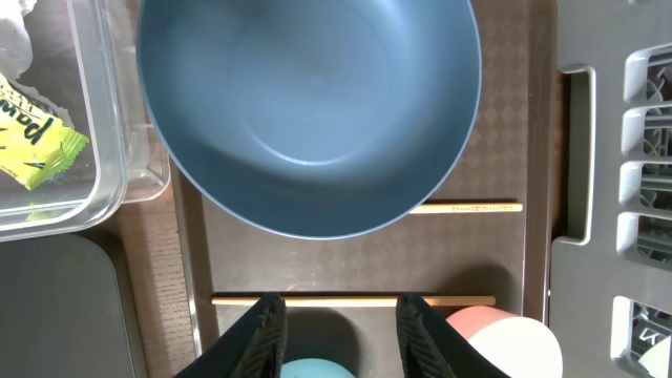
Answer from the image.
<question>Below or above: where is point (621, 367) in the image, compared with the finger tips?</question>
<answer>below</answer>
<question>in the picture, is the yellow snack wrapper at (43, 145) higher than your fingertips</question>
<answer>yes</answer>
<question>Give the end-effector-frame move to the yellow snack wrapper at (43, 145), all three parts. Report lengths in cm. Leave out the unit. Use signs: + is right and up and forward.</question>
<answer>-15.1, 1.7, 9.4</answer>
